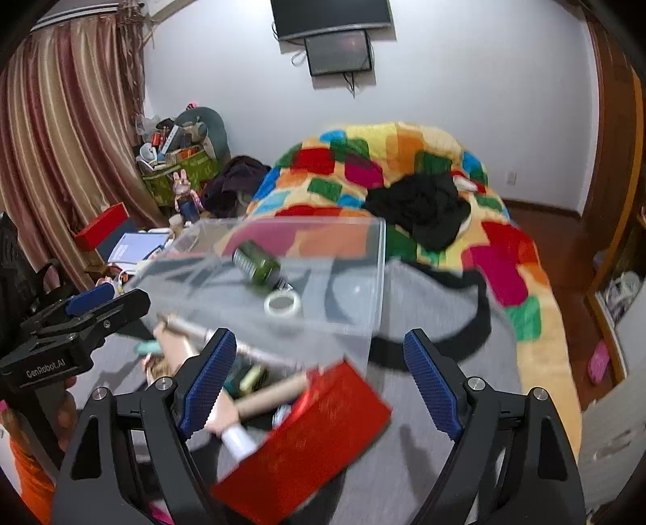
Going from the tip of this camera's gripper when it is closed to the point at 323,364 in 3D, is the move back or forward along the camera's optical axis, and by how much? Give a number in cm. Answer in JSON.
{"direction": "forward", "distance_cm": 5.6}

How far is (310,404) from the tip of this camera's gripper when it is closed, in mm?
49

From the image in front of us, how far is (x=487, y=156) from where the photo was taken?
1356 mm

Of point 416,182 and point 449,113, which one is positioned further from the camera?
point 449,113

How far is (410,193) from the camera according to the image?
64.5 cm

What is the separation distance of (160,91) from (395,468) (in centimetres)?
255.6

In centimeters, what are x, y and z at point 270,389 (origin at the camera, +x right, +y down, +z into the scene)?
(-3.6, 9.3, 17.3)

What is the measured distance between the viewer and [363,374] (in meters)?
0.187

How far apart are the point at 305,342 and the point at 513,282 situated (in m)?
0.462

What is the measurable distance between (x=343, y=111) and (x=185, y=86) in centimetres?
131.0

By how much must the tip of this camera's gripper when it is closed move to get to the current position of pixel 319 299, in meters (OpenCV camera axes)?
(0.001, -0.001, 0.155)

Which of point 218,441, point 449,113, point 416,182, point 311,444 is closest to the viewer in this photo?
point 311,444

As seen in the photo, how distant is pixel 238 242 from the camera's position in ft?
1.103

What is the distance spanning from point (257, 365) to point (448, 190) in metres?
0.700

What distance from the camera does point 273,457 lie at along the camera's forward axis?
0.117 meters

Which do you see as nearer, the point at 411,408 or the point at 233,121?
the point at 411,408

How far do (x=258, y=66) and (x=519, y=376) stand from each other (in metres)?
1.986

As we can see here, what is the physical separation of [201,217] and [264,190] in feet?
1.751

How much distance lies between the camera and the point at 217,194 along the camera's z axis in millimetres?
974

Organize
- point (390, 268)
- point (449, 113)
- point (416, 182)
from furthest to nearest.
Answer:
point (449, 113) > point (416, 182) > point (390, 268)

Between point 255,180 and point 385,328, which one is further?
point 255,180

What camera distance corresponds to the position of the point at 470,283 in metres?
0.257

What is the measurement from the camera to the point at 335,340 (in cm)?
17.0

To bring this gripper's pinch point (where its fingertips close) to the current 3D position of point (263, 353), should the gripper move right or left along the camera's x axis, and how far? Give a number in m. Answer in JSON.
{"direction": "left", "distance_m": 0.044}

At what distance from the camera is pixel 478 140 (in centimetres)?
130.9

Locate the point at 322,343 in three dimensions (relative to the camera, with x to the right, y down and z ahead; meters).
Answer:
(0.003, 0.054, 0.174)

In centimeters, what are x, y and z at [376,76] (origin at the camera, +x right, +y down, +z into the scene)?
(37.9, -122.8, 121.6)
